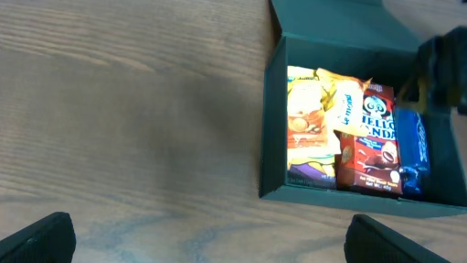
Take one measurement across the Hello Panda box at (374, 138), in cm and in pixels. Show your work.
Actual span: about 6.8 cm
Opposite edges: (340, 138), (396, 138)
Span in the image = 396 - 340 = 56 px
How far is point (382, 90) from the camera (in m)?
0.37
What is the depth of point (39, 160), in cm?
34.3
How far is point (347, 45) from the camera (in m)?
0.36
